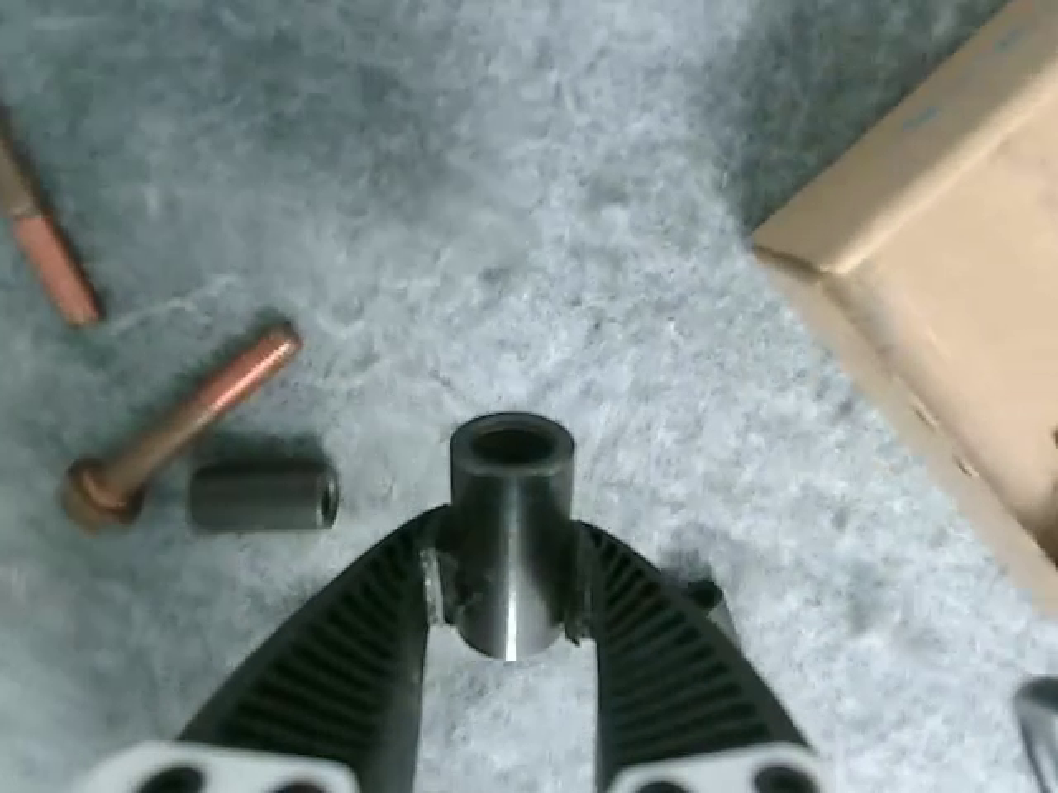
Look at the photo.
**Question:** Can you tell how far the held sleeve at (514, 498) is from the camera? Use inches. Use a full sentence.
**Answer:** Looking through the camera, the held sleeve at (514, 498) is about 4 inches away.

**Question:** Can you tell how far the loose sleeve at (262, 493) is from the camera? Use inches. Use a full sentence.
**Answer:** Looking through the camera, the loose sleeve at (262, 493) is about 7 inches away.

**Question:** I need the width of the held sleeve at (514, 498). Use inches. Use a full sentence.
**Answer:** In reality, the held sleeve at (514, 498) is 1 inch wide.

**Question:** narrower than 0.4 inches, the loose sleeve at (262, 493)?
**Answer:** No

